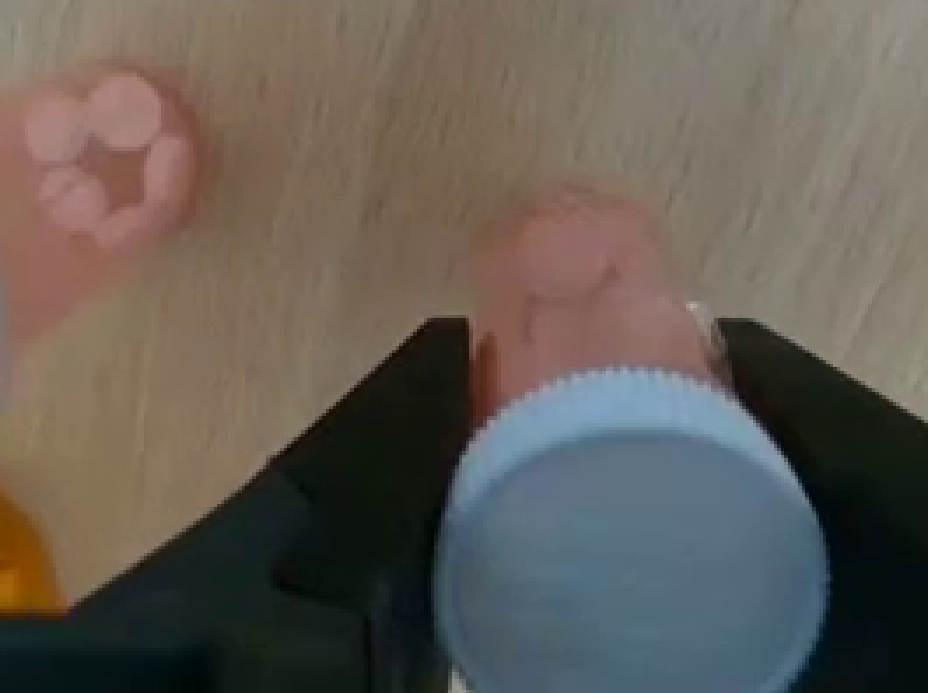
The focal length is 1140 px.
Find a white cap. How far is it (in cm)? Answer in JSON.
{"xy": [632, 575], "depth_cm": 7.4}
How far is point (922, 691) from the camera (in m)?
0.066
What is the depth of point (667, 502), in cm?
7.3
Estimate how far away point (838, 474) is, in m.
0.076
